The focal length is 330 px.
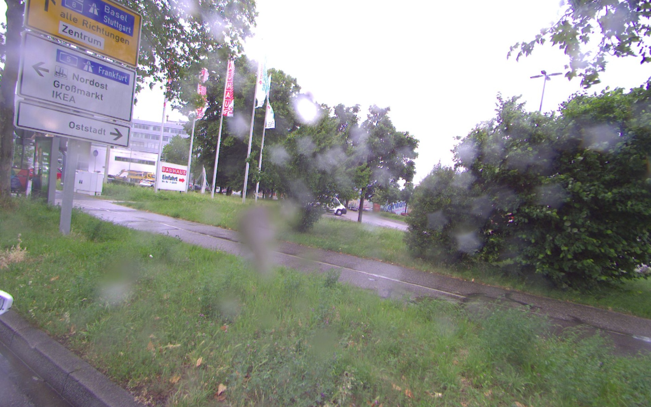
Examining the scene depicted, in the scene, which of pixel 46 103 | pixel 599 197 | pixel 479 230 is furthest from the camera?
pixel 479 230

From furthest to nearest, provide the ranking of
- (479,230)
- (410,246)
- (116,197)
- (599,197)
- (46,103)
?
1. (116,197)
2. (410,246)
3. (479,230)
4. (599,197)
5. (46,103)

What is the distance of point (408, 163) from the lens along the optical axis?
21.1 m

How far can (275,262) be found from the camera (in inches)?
306

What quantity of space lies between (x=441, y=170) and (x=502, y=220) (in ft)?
7.38

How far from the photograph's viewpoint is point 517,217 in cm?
819

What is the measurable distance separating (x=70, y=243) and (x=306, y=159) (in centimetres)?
764

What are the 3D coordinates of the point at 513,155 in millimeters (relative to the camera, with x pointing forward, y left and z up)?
(7994, -4462, 1311)

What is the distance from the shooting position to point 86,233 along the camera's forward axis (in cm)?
683

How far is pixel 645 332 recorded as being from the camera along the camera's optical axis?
5.66 metres

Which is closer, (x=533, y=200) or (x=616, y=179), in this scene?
(x=616, y=179)

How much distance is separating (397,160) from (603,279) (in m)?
12.5

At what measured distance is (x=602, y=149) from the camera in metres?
6.89

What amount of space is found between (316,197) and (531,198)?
7340 mm

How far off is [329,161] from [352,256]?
4.98 metres

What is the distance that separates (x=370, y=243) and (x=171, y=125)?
23.5 feet

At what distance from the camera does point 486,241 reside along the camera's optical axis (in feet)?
30.7

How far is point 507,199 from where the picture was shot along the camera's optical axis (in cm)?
933

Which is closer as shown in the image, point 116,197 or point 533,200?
point 533,200

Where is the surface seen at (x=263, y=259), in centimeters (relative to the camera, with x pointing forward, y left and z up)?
(787, 150, -107)

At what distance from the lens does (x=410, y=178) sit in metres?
20.3

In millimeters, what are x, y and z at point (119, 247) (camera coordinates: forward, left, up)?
(6237, 3864, -631)

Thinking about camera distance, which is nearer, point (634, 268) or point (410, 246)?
point (634, 268)
